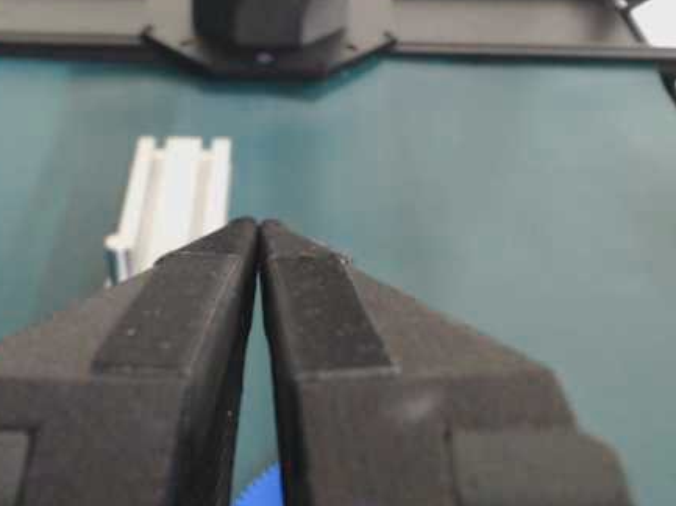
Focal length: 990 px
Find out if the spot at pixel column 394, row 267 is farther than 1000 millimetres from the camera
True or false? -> False
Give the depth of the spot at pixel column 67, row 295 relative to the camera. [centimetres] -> Roughly 57 centimetres
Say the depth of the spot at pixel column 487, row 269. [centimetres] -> Roughly 62 centimetres
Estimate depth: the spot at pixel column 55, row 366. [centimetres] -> Roughly 10 centimetres
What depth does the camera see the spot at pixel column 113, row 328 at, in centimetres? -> Roughly 11 centimetres
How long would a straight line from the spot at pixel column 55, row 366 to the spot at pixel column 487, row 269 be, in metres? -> Roughly 0.53 metres
